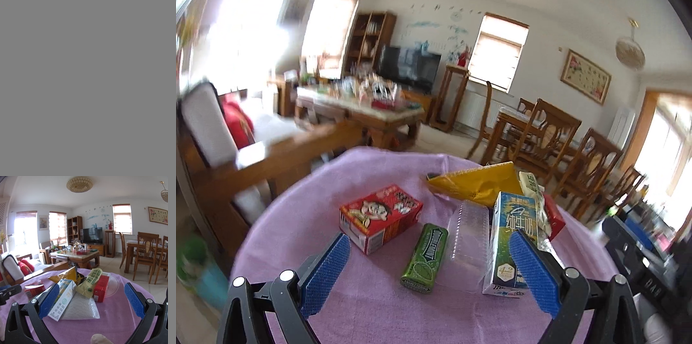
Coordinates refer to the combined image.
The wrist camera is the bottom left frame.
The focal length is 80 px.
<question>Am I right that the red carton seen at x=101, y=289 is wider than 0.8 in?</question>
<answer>yes</answer>
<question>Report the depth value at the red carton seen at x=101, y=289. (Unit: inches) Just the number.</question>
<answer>8.5</answer>
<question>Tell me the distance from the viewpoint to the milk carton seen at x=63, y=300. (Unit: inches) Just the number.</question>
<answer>7.3</answer>
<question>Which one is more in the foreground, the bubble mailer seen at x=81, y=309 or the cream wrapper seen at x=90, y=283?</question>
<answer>bubble mailer</answer>
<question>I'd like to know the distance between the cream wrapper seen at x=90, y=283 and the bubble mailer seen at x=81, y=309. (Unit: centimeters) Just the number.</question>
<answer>8.6</answer>
